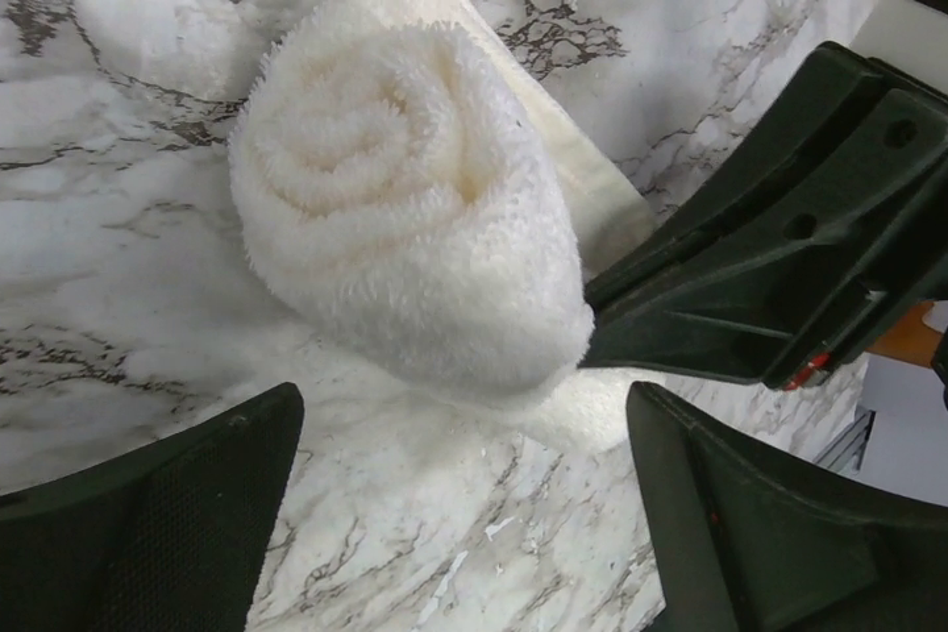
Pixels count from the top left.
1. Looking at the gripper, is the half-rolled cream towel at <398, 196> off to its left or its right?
Left.
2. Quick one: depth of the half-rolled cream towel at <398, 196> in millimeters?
115 mm.
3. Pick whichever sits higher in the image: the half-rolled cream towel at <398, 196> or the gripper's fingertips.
The half-rolled cream towel at <398, 196>.
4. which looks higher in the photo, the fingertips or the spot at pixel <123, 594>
The fingertips.
